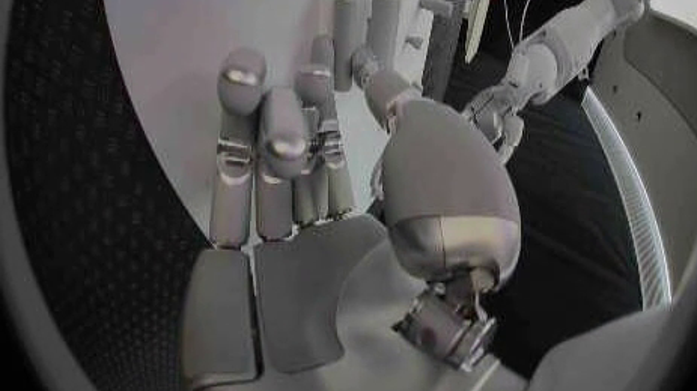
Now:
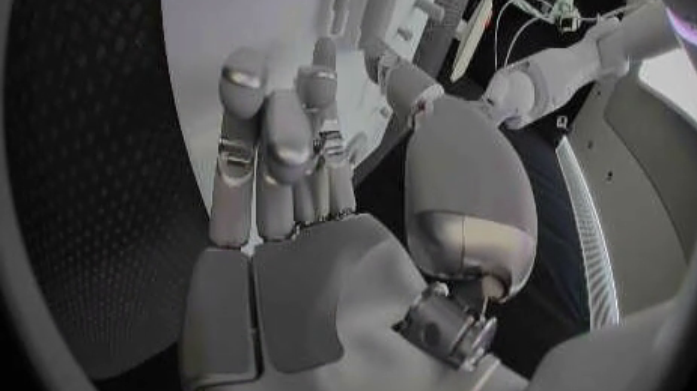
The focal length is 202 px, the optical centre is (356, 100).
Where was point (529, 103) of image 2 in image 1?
[552, 74]
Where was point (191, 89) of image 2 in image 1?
[200, 180]
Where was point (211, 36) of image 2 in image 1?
[207, 125]
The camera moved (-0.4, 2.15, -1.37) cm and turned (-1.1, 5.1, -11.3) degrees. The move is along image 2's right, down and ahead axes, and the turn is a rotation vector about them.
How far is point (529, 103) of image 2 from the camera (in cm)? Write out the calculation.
Same point in image 1: (552, 74)
Lens distortion: too large to triangulate
Depth by eye: about 31.0 cm
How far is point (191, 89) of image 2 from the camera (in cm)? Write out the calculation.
Same point in image 1: (200, 180)
Lens distortion: too large to triangulate
Depth by eye: about 9.8 cm
